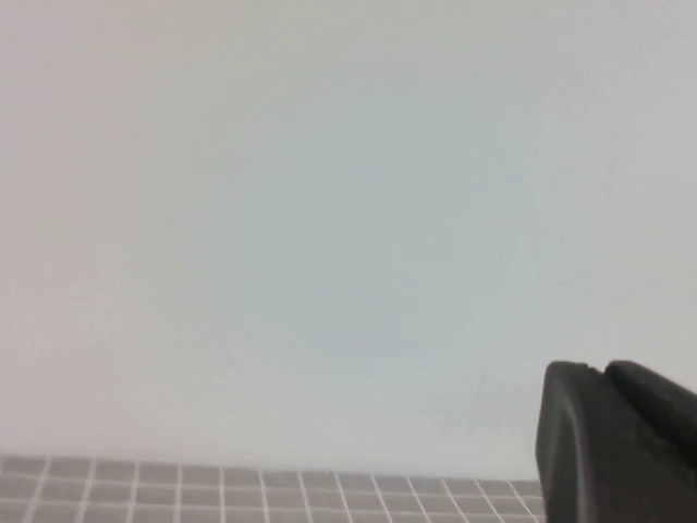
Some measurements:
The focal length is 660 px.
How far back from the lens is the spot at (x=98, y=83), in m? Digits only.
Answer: 0.66
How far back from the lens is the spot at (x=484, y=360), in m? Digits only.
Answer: 0.83
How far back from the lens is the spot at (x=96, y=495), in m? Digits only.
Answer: 0.72
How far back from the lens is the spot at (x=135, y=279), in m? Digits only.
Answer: 0.72
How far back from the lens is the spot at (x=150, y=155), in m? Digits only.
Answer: 0.68
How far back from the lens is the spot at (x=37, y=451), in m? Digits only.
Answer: 0.76
